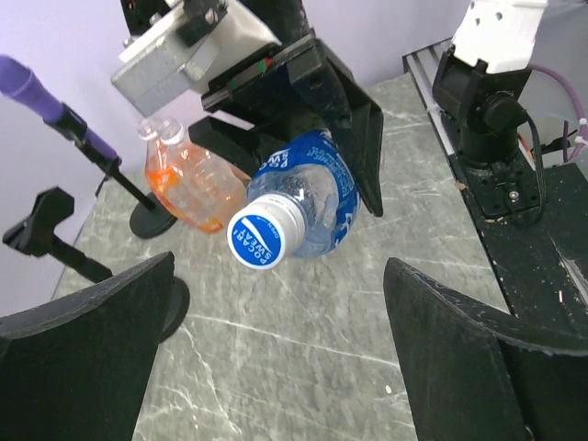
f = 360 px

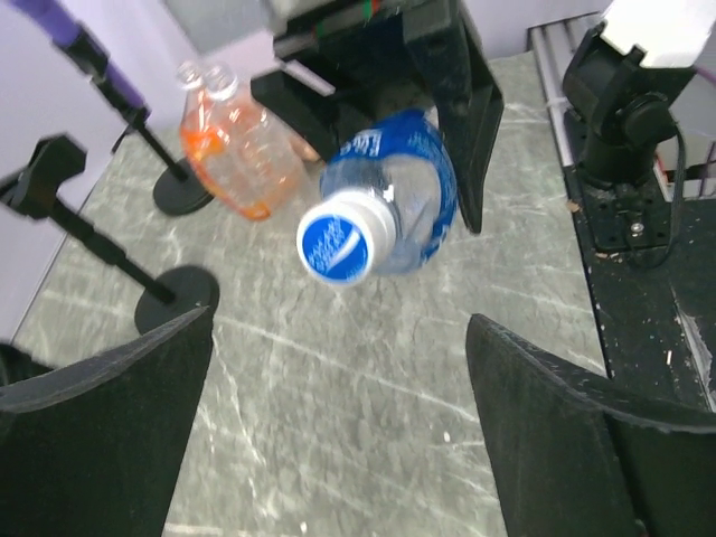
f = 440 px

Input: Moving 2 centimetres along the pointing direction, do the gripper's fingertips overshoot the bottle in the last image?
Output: No
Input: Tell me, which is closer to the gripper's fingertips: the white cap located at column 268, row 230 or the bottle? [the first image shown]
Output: white cap
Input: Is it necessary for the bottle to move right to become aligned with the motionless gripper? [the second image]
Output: No
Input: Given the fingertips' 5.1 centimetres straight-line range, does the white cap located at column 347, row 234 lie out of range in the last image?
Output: No
